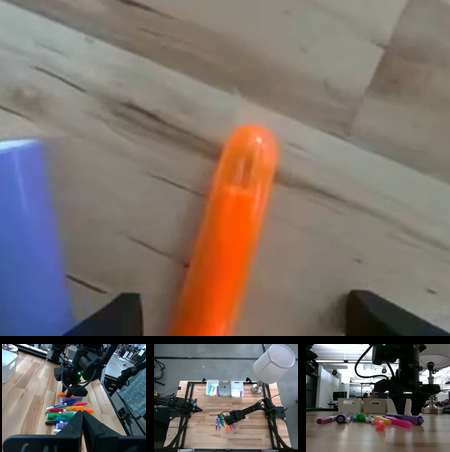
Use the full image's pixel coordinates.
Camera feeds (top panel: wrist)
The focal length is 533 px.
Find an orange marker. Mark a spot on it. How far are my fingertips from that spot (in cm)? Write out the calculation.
Where the fingertips would meet: pixel (252, 313), depth ≈ 10.9 cm
Orange marker: pixel (210, 320), depth ≈ 10.3 cm
Ahead = object depth - fingertip depth = 10.3 - 10.9 = -0.6 cm
Right of the fingertips ≈ -0.9 cm
Down from the fingertips ≈ 0.0 cm
Total distance = sqrt(ahead^2 + right^2 + down^2) = sqrt((-0.6)^2 + (-0.9)^2 + 0.0^2) = 1.1 cm
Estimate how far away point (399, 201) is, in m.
0.103
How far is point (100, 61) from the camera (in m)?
0.095
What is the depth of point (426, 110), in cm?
9.8
